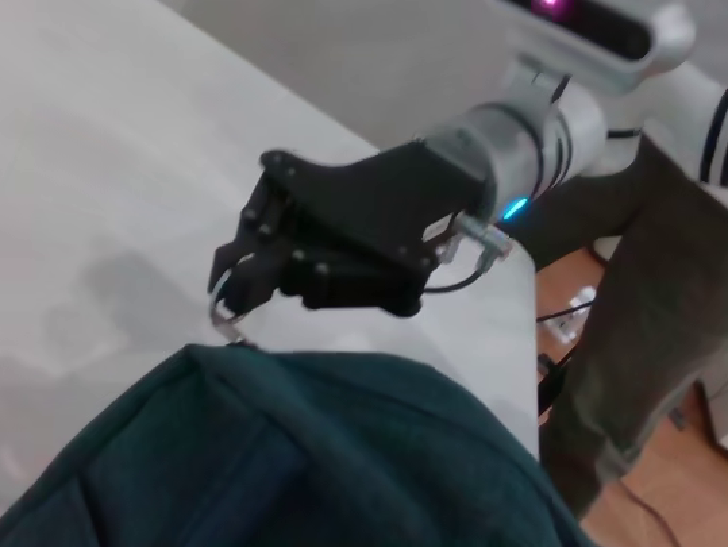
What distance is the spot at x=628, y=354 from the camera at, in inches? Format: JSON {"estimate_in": 42.1}
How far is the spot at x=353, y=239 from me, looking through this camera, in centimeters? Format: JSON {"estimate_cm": 32.0}
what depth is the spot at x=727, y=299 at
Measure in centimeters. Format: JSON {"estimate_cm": 94.4}
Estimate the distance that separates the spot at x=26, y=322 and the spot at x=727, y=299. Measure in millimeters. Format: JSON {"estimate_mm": 787}
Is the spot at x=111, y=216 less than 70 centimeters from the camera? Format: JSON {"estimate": true}
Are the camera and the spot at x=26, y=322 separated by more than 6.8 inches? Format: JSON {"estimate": true}
